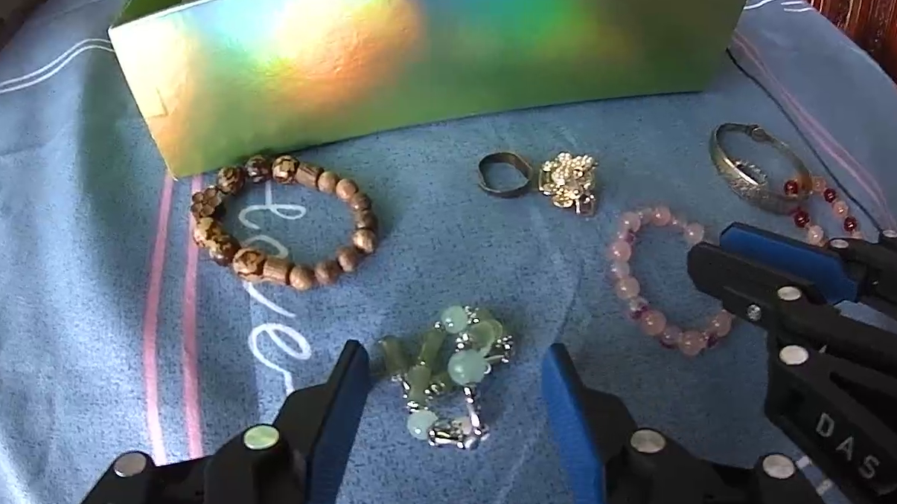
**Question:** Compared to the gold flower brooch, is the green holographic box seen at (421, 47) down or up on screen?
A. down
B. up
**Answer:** B. up

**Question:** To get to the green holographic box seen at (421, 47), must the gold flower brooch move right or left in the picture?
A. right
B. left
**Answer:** B. left

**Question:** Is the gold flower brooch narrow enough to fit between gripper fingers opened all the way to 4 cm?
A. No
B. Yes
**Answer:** B. Yes

